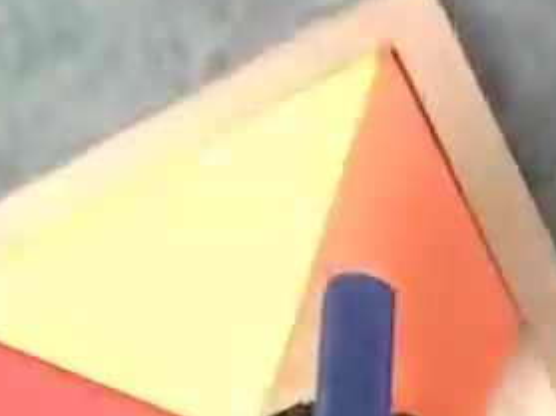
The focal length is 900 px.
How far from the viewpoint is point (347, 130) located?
0.151 m

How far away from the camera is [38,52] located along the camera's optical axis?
183 millimetres

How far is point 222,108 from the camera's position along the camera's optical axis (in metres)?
0.159

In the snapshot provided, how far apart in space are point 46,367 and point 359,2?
3.38 inches

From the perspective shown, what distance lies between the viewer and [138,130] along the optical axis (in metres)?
0.165

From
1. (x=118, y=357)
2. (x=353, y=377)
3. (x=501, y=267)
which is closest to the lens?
(x=353, y=377)

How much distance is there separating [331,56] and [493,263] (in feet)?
0.144

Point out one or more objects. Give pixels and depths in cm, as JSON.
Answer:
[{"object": "orange triangle", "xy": [411, 243], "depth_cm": 14.7}, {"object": "tray", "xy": [501, 213], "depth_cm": 14.3}]

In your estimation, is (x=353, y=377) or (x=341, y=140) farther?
(x=341, y=140)

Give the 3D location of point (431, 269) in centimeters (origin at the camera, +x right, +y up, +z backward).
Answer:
(2.5, -1.0, -14.6)

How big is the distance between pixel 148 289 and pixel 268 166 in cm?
3.1

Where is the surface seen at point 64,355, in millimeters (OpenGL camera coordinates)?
(-38, -27, -167)

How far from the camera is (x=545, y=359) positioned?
0.460 ft

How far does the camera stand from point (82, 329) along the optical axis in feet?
0.546

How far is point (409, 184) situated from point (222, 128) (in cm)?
3.4

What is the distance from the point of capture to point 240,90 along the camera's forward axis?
0.158 meters

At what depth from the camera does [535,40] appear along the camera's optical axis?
0.148m

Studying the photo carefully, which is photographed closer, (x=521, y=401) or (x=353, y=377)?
(x=353, y=377)
